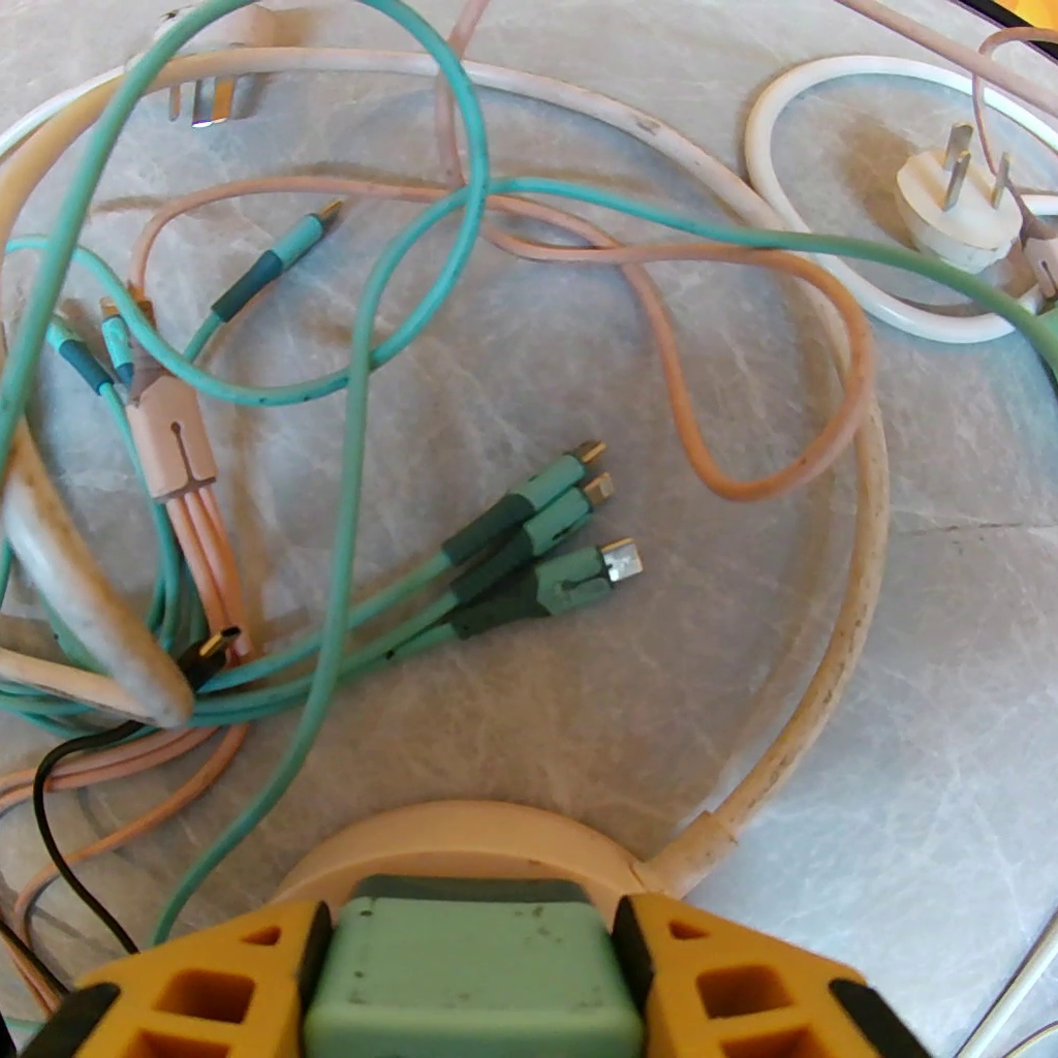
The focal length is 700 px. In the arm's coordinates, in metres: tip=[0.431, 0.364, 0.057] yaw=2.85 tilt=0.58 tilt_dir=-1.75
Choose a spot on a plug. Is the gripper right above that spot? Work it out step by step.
Plug: pixel (469, 981)
Spot straight below the gripper: (467, 912)
Gap right in the picture ≈ 0.001 m
Gap up in the picture ≈ 0.000 m
Picture right, in the arm's axes = (cos(yaw), sin(yaw)) = (cos(2.85), sin(2.85)) = (-0.958, 0.287)
Picture up, in the arm's axes = (-sin(yaw), cos(yaw)) = (-0.287, -0.958)
Move = gap right * picture right + gap up * picture up = 0.001 * (-0.958, 0.287) + 0.000 * (-0.287, -0.958) = (-0.001, 0.000) m
New position = tip + move = (0.431, 0.364) + (-0.001, 0.000) = (0.430, 0.364) m
Length of the move = sqrt((-0.001)^2 + 0.000^2) = 0.001 m
Lined up (within 0.02 m)? 0.001 < 0.02, so yes
